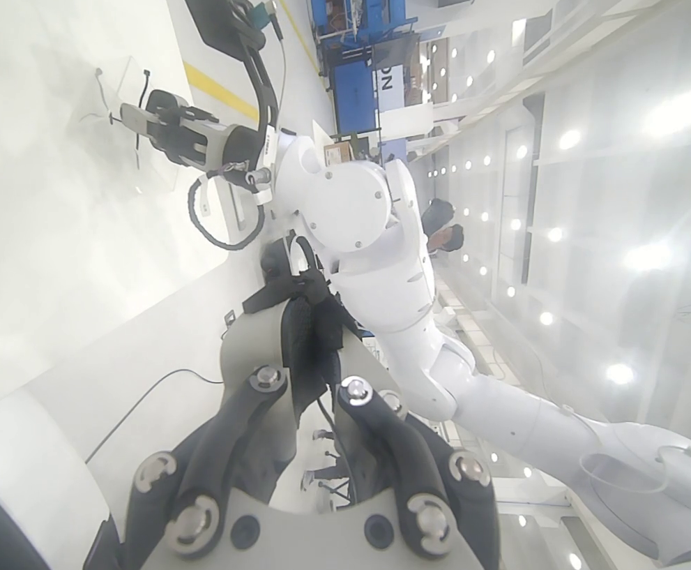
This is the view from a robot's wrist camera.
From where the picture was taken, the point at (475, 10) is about 527 centimeters away.
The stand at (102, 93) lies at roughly 32 centimeters from the camera.
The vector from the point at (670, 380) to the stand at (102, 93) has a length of 577 centimeters.
